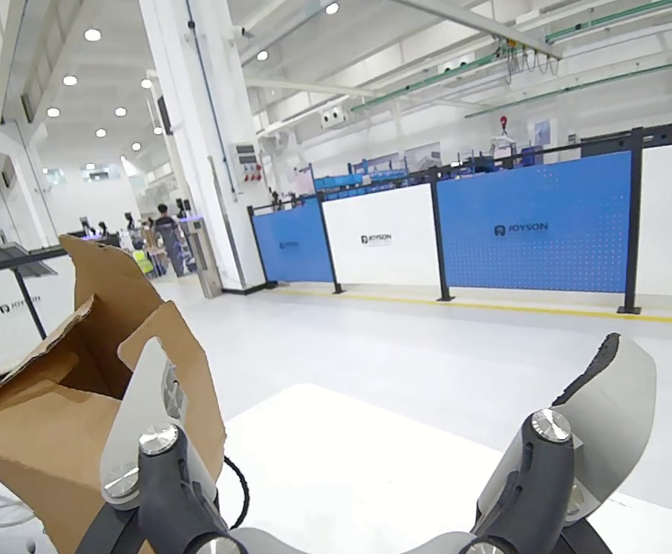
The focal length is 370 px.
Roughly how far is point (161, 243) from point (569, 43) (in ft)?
22.097

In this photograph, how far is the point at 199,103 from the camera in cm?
389.3

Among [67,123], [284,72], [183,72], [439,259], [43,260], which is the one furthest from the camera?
[284,72]

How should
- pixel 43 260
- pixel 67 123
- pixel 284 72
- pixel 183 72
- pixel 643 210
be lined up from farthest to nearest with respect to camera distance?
pixel 284 72
pixel 67 123
pixel 183 72
pixel 643 210
pixel 43 260

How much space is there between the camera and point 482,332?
8.110 feet

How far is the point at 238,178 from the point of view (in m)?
4.291

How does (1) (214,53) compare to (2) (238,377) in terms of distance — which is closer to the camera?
(2) (238,377)

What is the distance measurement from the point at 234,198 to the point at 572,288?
3.466m

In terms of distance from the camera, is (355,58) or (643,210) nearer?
(643,210)

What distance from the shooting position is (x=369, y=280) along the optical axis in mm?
3696

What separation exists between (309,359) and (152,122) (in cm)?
481.6

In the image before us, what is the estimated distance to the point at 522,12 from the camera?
18.579ft

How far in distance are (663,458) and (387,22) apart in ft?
20.921

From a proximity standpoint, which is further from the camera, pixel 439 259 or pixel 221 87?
pixel 221 87

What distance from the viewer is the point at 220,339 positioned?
128.68 inches

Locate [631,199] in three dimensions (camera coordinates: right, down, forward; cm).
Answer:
(187.0, -51.1, 226.4)

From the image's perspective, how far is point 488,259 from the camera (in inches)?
116.11

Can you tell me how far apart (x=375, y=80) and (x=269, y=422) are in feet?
20.949

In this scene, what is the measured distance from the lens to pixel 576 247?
2538 millimetres

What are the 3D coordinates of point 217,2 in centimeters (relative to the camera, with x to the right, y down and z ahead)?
(-113.2, -252.7, 369.5)

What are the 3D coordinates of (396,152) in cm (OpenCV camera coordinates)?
(83.5, -192.6, 596.3)

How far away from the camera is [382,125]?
596.0cm

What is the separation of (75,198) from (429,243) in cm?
473.1
